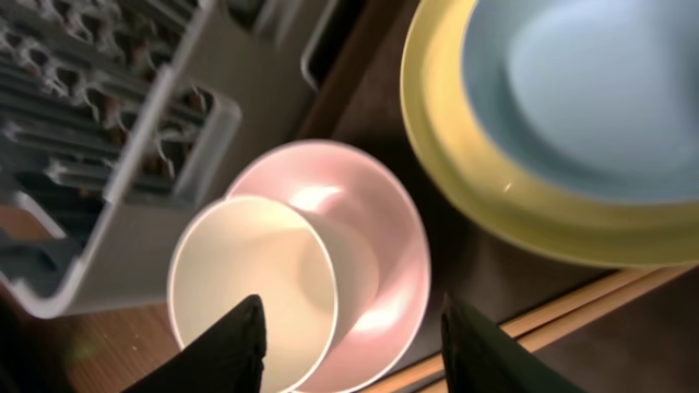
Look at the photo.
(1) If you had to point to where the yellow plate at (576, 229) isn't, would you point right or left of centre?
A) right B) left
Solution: B
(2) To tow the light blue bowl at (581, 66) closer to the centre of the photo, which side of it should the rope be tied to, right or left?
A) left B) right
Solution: A
